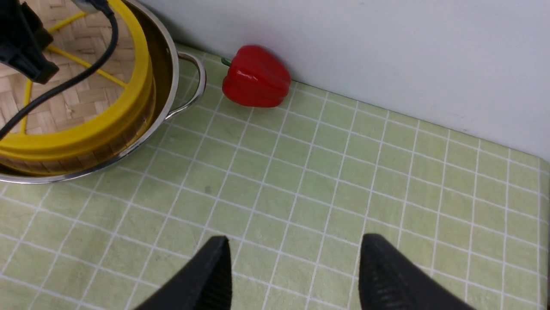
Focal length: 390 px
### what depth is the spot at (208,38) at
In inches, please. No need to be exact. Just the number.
22

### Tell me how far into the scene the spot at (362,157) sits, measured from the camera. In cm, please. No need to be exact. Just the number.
55

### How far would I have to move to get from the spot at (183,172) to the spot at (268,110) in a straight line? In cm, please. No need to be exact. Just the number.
15

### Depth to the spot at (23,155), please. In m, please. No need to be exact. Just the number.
0.41

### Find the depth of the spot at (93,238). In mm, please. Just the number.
457

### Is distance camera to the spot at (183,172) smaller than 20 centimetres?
No.

